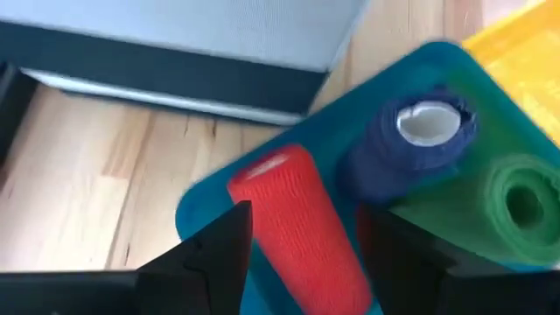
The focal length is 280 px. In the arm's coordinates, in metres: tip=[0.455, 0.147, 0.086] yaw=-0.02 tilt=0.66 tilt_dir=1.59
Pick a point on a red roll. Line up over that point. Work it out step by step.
Red roll: pixel (301, 228)
Spot straight below the gripper: (305, 217)
Error right in the image: about -0.002 m
Error up in the image: about -0.005 m
Image right, in the arm's axes = (cos(yaw), sin(yaw)) = (cos(-0.02), sin(-0.02)) = (1.000, -0.020)
Image up, in the arm's axes = (-sin(yaw), cos(yaw)) = (0.020, 1.000)
Move = error right * image right + error up * image up = -0.002 * (1.000, -0.020) + (-0.005) * (0.020, 1.000) = (-0.002, -0.005) m
Goal = tip + move = (0.455, 0.147) + (-0.002, -0.005) = (0.453, 0.142) m
Length of the move = sqrt((-0.002)^2 + (-0.005)^2) = 0.005 m
Lined up before the move (within 0.02 m)? 0.005 < 0.02, so yes
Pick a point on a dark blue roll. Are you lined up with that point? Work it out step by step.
Dark blue roll: pixel (411, 143)
Spot straight below the gripper: (305, 217)
Error right in the image: about 0.038 m
Error up in the image: about 0.022 m
Image right, in the arm's axes = (cos(yaw), sin(yaw)) = (cos(-0.02), sin(-0.02)) = (1.000, -0.020)
Image up, in the arm's axes = (-sin(yaw), cos(yaw)) = (0.020, 1.000)
Move = error right * image right + error up * image up = 0.038 * (1.000, -0.020) + 0.022 * (0.020, 1.000) = (0.038, 0.021) m
Goal = tip + move = (0.455, 0.147) + (0.038, 0.021) = (0.493, 0.168) m
Length of the move = sqrt(0.038^2 + 0.021^2) = 0.043 m
Lined up (within 0.02 m)? 0.043 >= 0.02, so no
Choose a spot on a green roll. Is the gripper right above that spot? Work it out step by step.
Green roll: pixel (517, 206)
Spot straight below the gripper: (305, 217)
Error right in the image: about 0.079 m
Error up in the image: about 0.001 m
Image right, in the arm's axes = (cos(yaw), sin(yaw)) = (cos(-0.02), sin(-0.02)) = (1.000, -0.020)
Image up, in the arm's axes = (-sin(yaw), cos(yaw)) = (0.020, 1.000)
Move = error right * image right + error up * image up = 0.079 * (1.000, -0.020) + 0.001 * (0.020, 1.000) = (0.079, -0.001) m
Goal = tip + move = (0.455, 0.147) + (0.079, -0.001) = (0.534, 0.146) m
Length of the move = sqrt(0.079^2 + (-0.001)^2) = 0.079 m
Lined up (within 0.02 m)? 0.079 >= 0.02, so no
